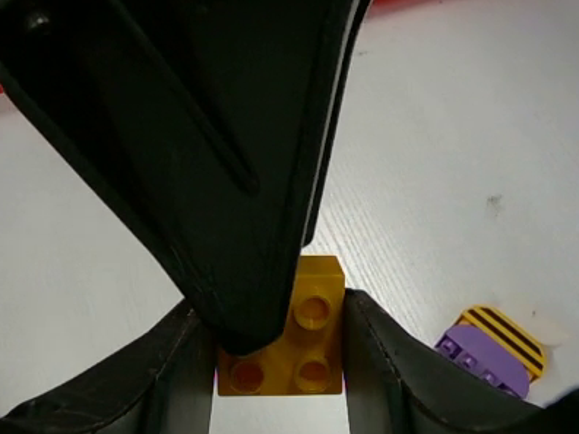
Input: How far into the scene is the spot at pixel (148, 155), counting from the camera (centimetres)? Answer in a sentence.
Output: The estimated depth of the spot at pixel (148, 155) from the camera is 10.5cm.
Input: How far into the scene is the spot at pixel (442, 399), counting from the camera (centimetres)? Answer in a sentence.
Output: The range from the camera to the spot at pixel (442, 399) is 7.7cm.
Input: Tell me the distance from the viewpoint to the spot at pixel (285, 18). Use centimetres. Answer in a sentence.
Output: The spot at pixel (285, 18) is at a depth of 9.6cm.
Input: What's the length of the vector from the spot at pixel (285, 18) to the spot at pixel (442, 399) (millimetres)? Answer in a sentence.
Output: Measured point to point, the spot at pixel (285, 18) and the spot at pixel (442, 399) are 64mm apart.
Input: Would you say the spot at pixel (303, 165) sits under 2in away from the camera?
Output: No
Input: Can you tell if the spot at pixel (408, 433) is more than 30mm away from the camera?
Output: Yes
